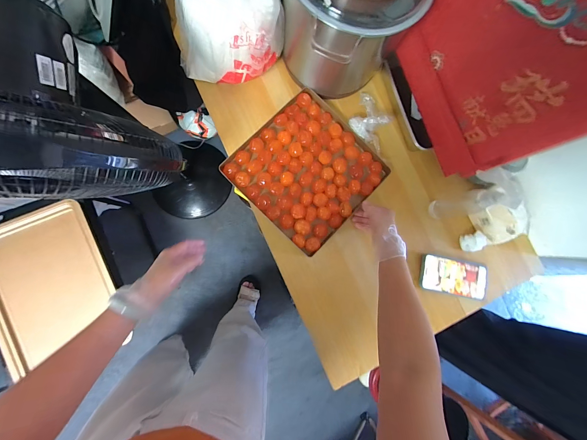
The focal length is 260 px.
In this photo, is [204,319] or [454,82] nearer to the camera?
[454,82]

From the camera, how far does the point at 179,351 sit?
3.568 ft

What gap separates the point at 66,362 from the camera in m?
0.296

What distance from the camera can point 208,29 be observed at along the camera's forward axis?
1.458 ft

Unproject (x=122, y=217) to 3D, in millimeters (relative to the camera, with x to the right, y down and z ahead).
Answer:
(-784, -10, 1178)

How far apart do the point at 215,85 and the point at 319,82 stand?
0.242 m

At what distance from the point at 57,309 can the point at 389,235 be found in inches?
38.22

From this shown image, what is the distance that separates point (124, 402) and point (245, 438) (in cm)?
43.4

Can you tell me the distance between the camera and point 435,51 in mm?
516

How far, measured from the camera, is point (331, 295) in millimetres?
585

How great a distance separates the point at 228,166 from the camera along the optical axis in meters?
0.561

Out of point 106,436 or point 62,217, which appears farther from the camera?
point 62,217

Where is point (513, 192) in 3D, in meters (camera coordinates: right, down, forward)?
(0.379, -0.048, 0.443)

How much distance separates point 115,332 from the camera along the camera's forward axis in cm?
34.7

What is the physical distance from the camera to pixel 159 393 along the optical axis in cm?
74.7

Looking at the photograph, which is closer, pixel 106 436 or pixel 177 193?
pixel 106 436

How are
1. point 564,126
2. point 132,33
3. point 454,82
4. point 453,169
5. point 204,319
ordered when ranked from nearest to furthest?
1. point 564,126
2. point 454,82
3. point 453,169
4. point 132,33
5. point 204,319

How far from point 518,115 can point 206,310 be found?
4.308 ft

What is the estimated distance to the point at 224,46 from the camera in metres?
0.461

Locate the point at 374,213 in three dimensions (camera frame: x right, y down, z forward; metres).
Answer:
(0.163, -0.012, 0.515)

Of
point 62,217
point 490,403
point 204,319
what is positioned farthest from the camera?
point 490,403

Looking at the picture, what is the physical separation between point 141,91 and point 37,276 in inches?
25.49

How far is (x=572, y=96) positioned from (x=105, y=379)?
1.707 metres
